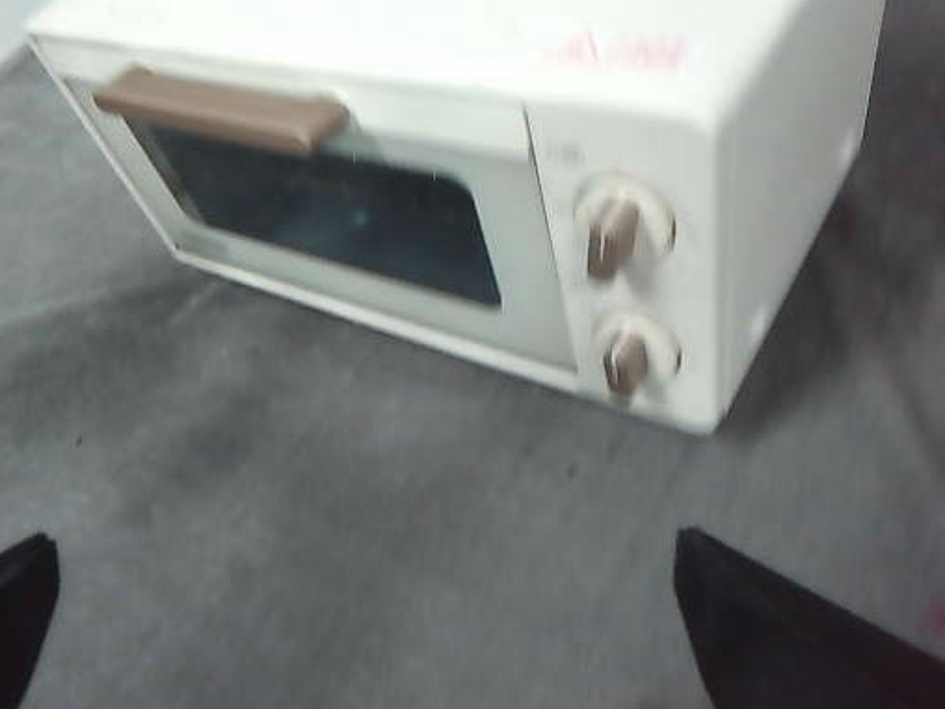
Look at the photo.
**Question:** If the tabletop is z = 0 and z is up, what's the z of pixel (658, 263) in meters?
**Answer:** 0.132

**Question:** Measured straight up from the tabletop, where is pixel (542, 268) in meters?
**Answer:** 0.109

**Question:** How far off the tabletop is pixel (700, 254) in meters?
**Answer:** 0.141

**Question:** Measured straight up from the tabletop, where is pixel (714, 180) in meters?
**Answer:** 0.175

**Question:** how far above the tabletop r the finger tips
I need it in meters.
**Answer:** 0.258

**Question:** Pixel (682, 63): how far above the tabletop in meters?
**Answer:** 0.200

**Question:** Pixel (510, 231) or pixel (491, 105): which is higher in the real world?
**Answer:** pixel (491, 105)

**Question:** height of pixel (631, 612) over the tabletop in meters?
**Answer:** 0.000

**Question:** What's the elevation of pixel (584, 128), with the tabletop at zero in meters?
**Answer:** 0.188

